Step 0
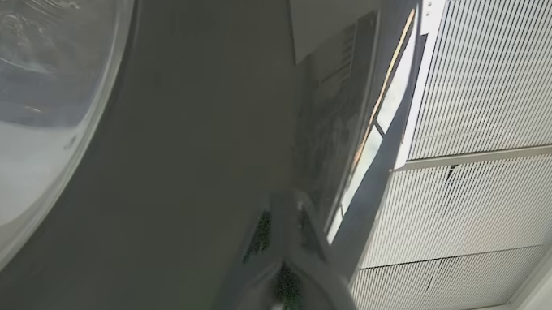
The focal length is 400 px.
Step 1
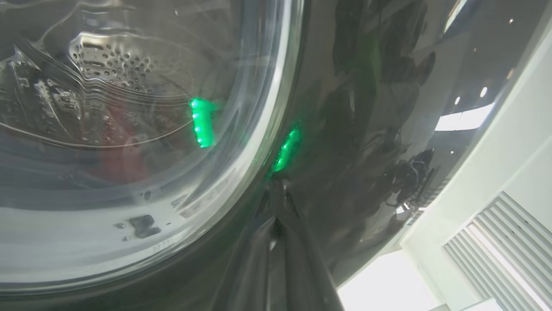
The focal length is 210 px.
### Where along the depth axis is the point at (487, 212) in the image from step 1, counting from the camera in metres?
1.64 m.

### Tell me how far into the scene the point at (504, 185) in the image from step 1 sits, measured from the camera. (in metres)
1.51 m.

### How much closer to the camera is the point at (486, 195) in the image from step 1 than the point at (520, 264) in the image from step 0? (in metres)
0.82 m.

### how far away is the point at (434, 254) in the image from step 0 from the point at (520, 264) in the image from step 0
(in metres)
0.59 m.

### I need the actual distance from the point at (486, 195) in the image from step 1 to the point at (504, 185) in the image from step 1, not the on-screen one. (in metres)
0.15 m.

